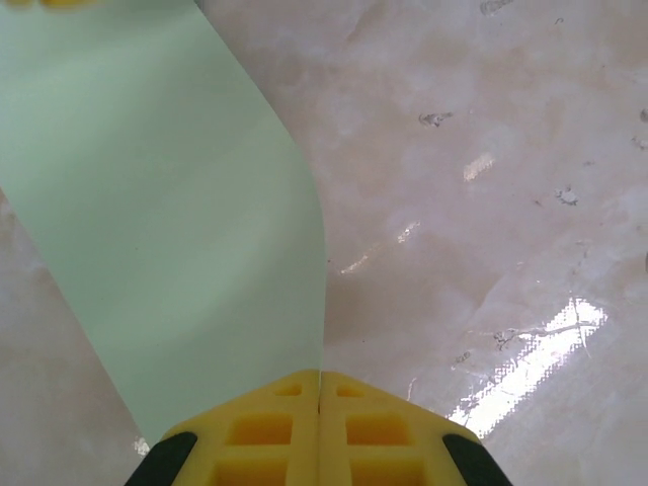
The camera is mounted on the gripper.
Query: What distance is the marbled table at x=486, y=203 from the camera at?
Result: 14.2 cm
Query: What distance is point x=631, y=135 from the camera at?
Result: 14.5 cm
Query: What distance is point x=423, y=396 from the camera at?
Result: 13.3 cm
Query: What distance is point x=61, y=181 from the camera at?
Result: 14.3 cm
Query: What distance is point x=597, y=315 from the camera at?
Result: 13.6 cm
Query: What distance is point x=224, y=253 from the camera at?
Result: 14.0 cm
